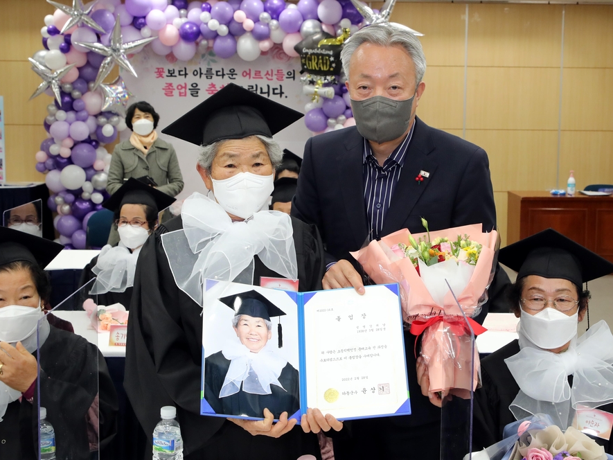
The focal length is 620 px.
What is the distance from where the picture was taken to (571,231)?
28.4 ft

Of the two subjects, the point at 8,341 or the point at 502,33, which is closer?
the point at 8,341

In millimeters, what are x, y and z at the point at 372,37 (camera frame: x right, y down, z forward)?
(232, -679, 2205)

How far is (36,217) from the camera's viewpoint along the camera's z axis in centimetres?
579

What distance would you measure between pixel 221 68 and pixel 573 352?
7.09 metres

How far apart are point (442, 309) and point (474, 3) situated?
8.57m

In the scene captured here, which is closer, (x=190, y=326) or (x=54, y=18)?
(x=190, y=326)

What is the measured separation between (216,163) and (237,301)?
0.47 metres

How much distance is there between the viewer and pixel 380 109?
88.2 inches

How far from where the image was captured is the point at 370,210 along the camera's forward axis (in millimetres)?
2395

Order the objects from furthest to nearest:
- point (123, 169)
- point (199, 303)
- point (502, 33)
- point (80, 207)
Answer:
point (502, 33) > point (80, 207) > point (123, 169) > point (199, 303)

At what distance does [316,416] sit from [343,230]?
0.88 metres

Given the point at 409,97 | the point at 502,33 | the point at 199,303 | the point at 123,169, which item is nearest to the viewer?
the point at 199,303

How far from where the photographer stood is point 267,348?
5.79ft

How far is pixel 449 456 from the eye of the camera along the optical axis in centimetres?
177

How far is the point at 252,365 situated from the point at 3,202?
23.8ft

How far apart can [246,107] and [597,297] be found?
6786mm

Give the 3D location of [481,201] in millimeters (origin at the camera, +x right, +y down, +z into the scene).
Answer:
(643, -106, 2305)

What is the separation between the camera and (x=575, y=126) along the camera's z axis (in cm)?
964

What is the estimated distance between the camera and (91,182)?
796cm

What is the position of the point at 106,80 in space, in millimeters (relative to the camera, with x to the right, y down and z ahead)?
(-2788, -2089, 8639)

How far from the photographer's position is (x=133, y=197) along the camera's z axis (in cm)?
442

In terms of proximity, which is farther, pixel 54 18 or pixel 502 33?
pixel 502 33
